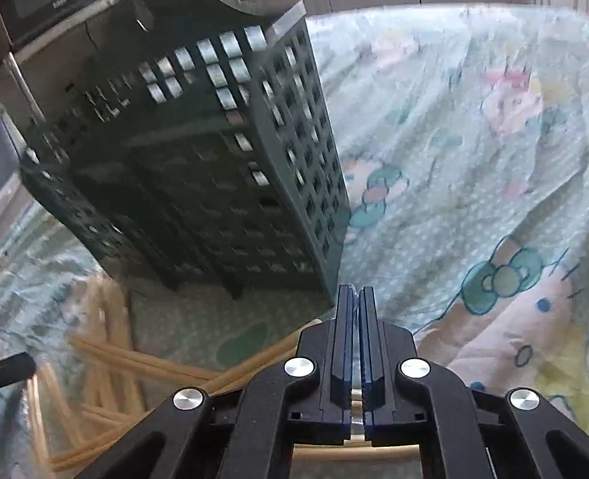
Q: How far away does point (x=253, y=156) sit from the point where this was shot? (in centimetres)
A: Roughly 11.1 centimetres
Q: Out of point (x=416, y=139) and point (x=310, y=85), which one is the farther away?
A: Point (x=416, y=139)
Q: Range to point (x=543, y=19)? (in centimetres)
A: Roughly 30.9 centimetres
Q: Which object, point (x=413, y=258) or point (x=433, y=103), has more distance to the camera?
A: Point (x=433, y=103)
